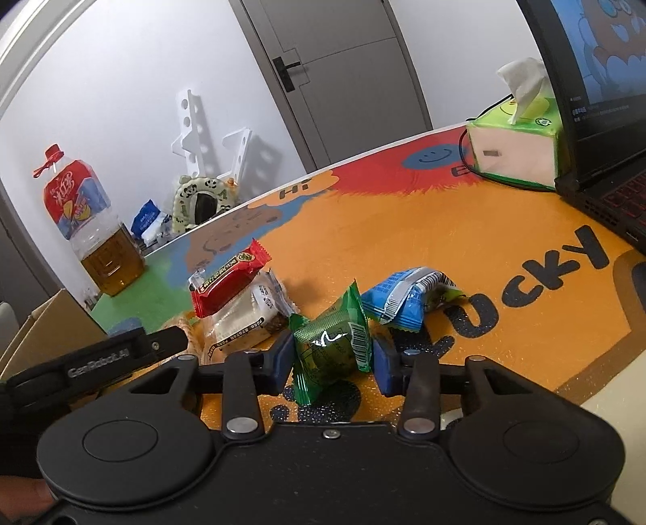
Let me know the depth of the surface at [239, 232]. Report lengths in cm. Leave out the unit.
Answer:
40.7
Which is farther away in this picture, the surface at [531, 220] or the surface at [320, 72]?
Answer:
surface at [320, 72]
Looking at this photo, what's the depth of the surface at [489, 231] in cm? Leave out the unit.
Answer:
21.4
